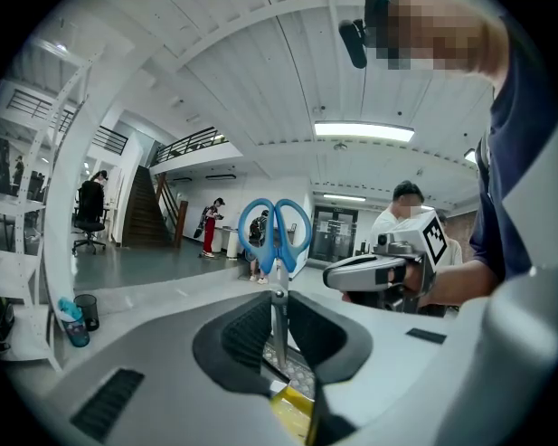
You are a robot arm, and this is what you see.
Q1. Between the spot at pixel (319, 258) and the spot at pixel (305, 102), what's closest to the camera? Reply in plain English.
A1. Depth-wise, of the spot at pixel (319, 258) and the spot at pixel (305, 102), the nearer is the spot at pixel (305, 102).

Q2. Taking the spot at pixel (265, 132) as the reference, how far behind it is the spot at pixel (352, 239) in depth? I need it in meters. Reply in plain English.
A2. From the viewpoint, the spot at pixel (352, 239) is farther than the spot at pixel (265, 132) by approximately 3.01 metres.

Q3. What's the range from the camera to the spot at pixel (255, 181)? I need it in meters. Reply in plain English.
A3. Along the camera's viewing axis, the spot at pixel (255, 181) is 4.04 metres out.

